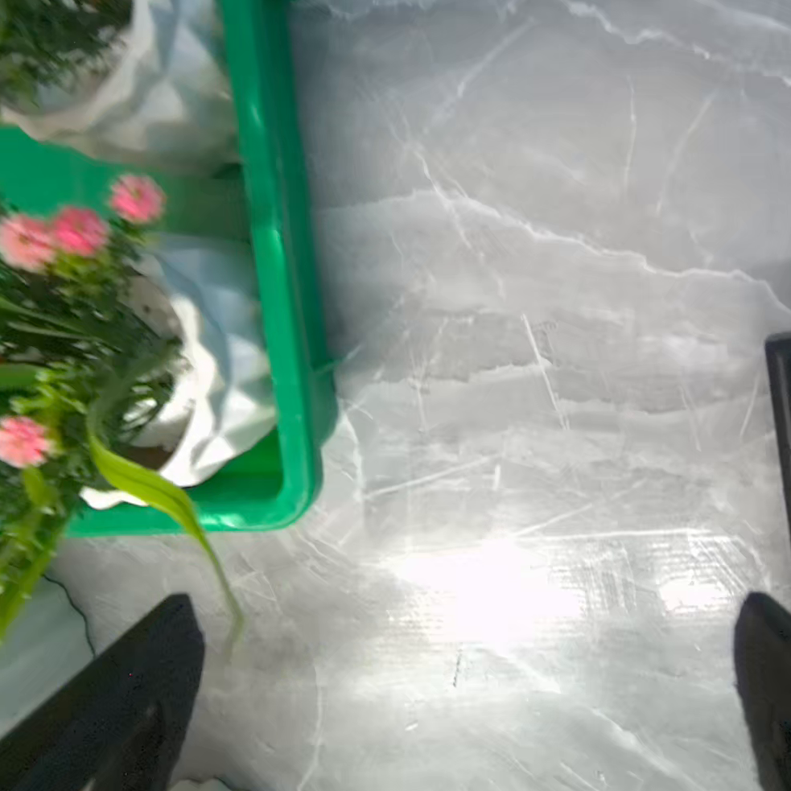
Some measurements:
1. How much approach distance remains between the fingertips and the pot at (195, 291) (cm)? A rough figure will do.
10 cm
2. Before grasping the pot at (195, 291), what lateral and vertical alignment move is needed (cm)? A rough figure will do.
Left by 9 cm, then up by 1 cm
